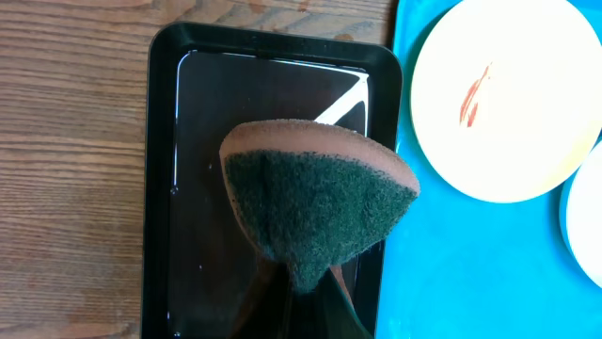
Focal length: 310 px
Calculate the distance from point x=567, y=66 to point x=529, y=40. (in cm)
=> 4
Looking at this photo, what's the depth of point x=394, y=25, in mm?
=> 274
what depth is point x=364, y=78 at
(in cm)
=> 27
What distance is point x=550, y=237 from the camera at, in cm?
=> 31
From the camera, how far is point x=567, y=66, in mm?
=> 281
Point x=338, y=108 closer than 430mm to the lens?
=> yes
